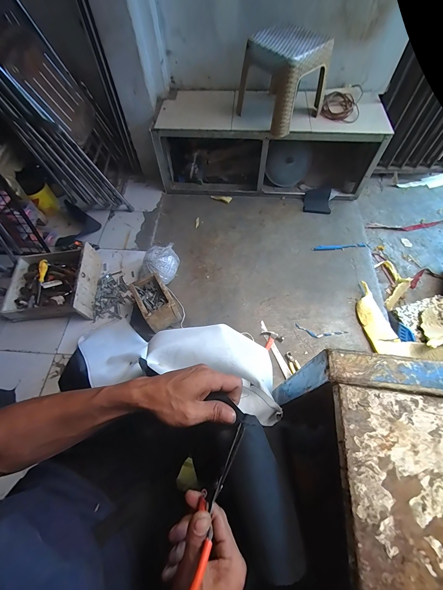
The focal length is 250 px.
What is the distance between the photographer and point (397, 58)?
1.248m

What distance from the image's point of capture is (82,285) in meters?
1.116

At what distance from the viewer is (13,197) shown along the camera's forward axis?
1.169 metres

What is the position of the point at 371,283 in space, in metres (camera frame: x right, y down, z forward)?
(0.750, -0.060, 1.267)

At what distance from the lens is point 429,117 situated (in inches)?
59.96

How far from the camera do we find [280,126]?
1.182 m

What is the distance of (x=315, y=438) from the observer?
2.942ft

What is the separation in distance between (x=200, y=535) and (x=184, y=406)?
0.119 metres

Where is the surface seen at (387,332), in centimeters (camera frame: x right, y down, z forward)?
(73.0, 16.4, 111.6)

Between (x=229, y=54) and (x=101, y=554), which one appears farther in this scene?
(x=229, y=54)

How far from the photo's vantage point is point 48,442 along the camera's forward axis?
316 mm

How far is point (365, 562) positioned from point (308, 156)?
1.592 meters

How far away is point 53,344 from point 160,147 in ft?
3.696

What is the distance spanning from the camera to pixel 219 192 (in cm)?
156.4

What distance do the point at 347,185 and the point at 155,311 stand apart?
1.324m

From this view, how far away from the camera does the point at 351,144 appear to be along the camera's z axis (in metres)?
1.328

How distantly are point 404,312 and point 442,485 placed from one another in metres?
1.102

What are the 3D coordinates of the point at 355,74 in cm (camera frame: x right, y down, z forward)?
(70.1, -115.1, 132.2)

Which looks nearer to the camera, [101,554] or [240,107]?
[101,554]

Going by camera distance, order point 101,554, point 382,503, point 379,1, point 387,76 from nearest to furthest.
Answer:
point 382,503
point 101,554
point 379,1
point 387,76

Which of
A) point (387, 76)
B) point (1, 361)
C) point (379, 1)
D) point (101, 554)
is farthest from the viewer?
point (387, 76)

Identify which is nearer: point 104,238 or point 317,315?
point 317,315

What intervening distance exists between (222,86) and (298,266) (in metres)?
1.132
